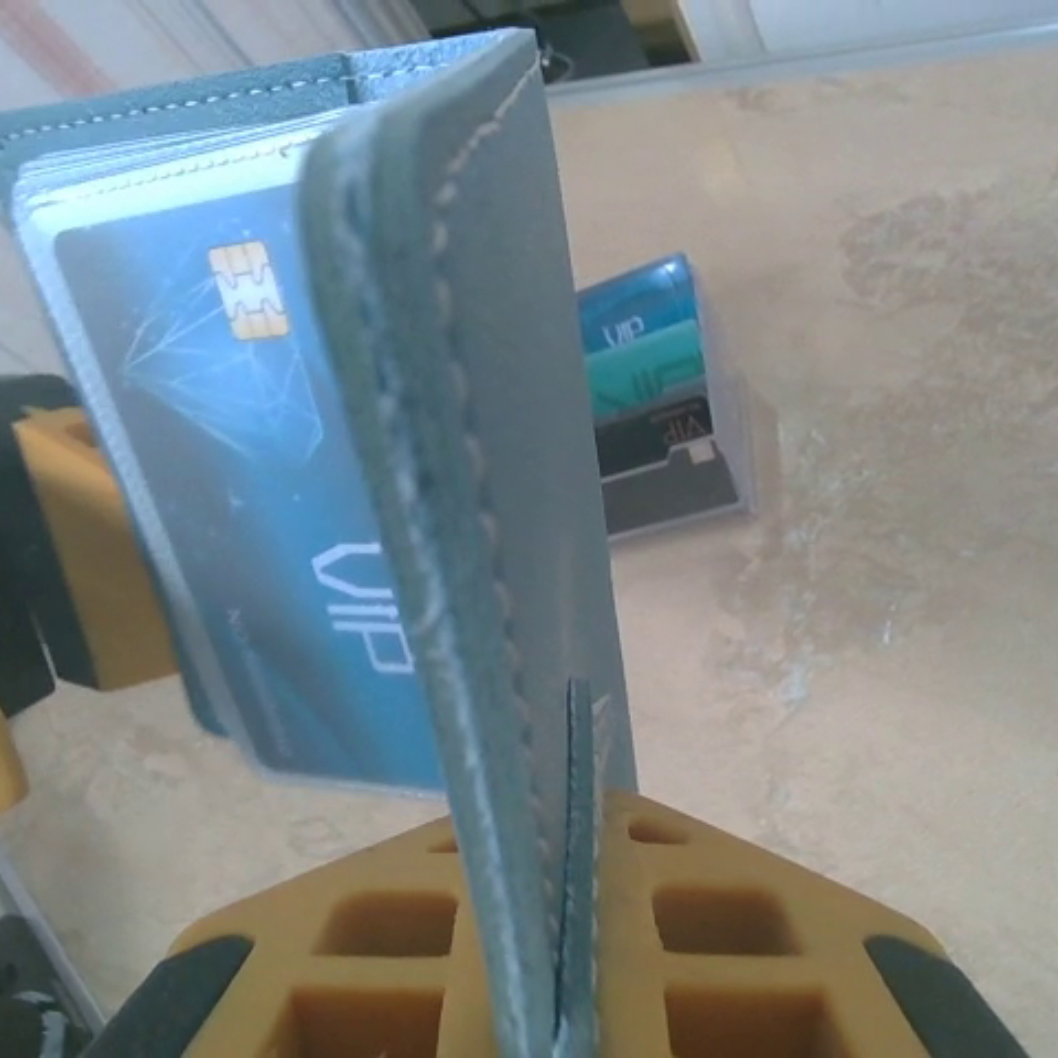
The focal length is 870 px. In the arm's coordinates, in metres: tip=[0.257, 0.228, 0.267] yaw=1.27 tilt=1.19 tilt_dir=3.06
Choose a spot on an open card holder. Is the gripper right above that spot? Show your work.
Open card holder: at (459, 397)
Where the gripper would land: below the picture
Error right in the picture ≈ 0.022 m
Error up in the picture ≈ 0.007 m
Picture right, in the arm's axes = (cos(yaw), sin(yaw)) = (cos(1.27), sin(1.27)) = (0.296, 0.955)
Picture up, in the arm's axes = (-sin(yaw), cos(yaw)) = (-0.955, 0.296)
Move = error right × picture right + error up × picture up = 0.022 × (0.296, 0.955) + 0.007 × (-0.955, 0.296) = (0.000, 0.023) m
Goal = tip + move = (0.257, 0.228) + (0.000, 0.023) = (0.257, 0.251) m
Distance to move = √(0.000² + 0.023²) = 0.023 m
Lined up (within 0.02 m)? 0.023 ≥ 0.02, so no
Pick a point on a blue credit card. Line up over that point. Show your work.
Blue credit card: at (274, 532)
Where the gripper would land: below the picture
Error right in the picture ≈ -0.033 m
Error up in the picture ≈ 0.040 m
Picture right, in the arm's axes = (cos(yaw), sin(yaw)) = (cos(1.27), sin(1.27)) = (0.296, 0.955)
Picture up, in the arm's axes = (-sin(yaw), cos(yaw)) = (-0.955, 0.296)
Move = error right × picture right + error up × picture up = -0.033 × (0.296, 0.955) + 0.040 × (-0.955, 0.296) = (-0.048, -0.020) m
Goal = tip + move = (0.257, 0.228) + (-0.048, -0.020) = (0.209, 0.208) m
Distance to move = √((-0.048)² + (-0.020)²) = 0.052 m
Already lined up (within 0.02 m)? 0.052 ≥ 0.02, so no
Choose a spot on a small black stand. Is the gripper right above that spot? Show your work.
Small black stand: at (679, 488)
Where the gripper would land: below the picture
Error right in the picture ≈ -0.058 m
Error up in the picture ≈ 0.240 m
Picture right, in the arm's axes = (cos(yaw), sin(yaw)) = (cos(1.27), sin(1.27)) = (0.296, 0.955)
Picture up, in the arm's axes = (-sin(yaw), cos(yaw)) = (-0.955, 0.296)
Move = error right × picture right + error up × picture up = -0.058 × (0.296, 0.955) + 0.240 × (-0.955, 0.296) = (-0.246, 0.016) m
Goal = tip + move = (0.257, 0.228) + (-0.246, 0.016) = (0.011, 0.244) m
Distance to move = √((-0.246)² + 0.016²) = 0.247 m
Lined up (within 0.02 m)? 0.247 ≥ 0.02, so no
